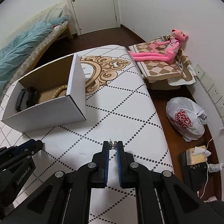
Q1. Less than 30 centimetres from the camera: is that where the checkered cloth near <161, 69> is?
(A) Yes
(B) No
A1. B

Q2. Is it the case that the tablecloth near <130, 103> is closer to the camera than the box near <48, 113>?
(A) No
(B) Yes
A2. A

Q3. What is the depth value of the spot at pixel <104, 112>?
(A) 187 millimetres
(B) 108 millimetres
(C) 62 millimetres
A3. A

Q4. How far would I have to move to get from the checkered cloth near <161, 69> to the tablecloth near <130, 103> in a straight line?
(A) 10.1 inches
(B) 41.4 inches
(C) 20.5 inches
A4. C

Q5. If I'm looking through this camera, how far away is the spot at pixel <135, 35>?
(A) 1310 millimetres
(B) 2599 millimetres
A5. A

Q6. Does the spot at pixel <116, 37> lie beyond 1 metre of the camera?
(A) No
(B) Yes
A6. B

